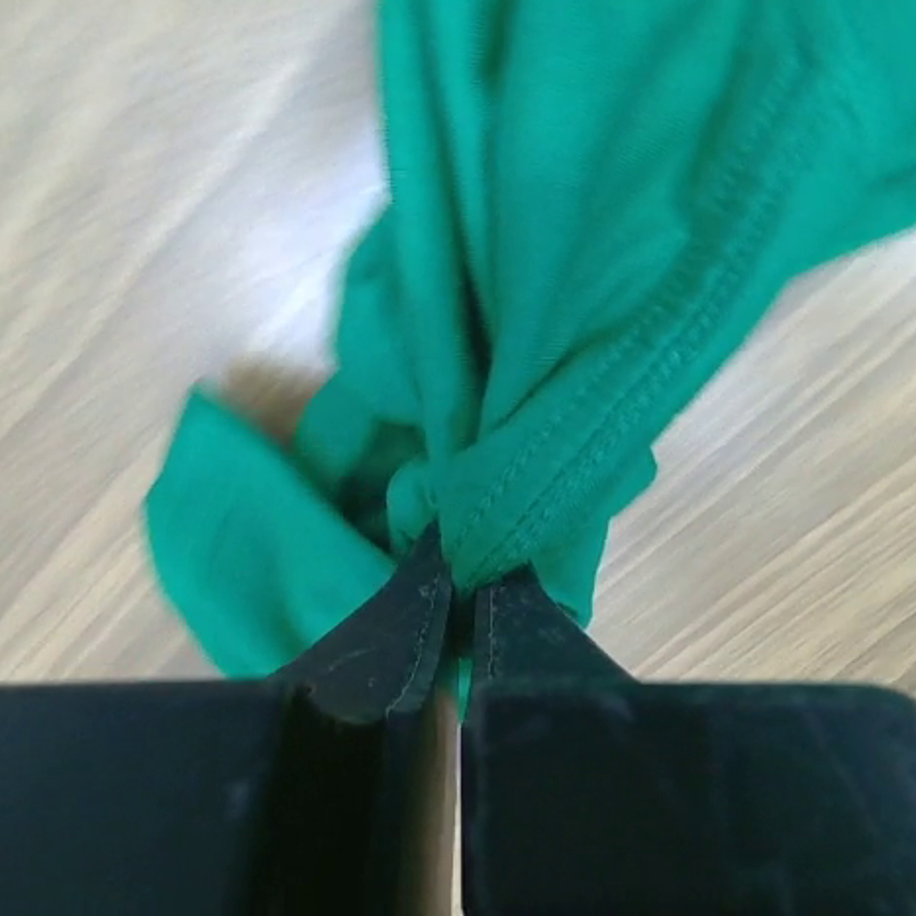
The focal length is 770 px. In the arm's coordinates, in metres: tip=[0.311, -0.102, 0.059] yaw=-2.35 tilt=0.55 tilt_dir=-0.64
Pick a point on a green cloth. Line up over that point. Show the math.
Green cloth: at (624, 152)
Spot straight below the gripper: (497, 463)
Offset right in the picture ≈ 0.028 m
Offset up in the picture ≈ 0.071 m
Picture right, in the arm's axes = (cos(yaw), sin(yaw)) = (cos(-2.35), sin(-2.35)) = (-0.703, -0.711)
Picture up, in the arm's axes = (-sin(yaw), cos(yaw)) = (0.711, -0.703)
Move = offset right × picture right + offset up × picture up = 0.028 × (-0.703, -0.711) + 0.071 × (0.711, -0.703) = (0.031, -0.070) m
Goal = tip + move = (0.311, -0.102) + (0.031, -0.070) = (0.342, -0.172) m
Length of the move = √(0.031² + (-0.070)²) = 0.077 m
Lined up before moving (within 0.02 m)? 0.077 ≥ 0.02, so no
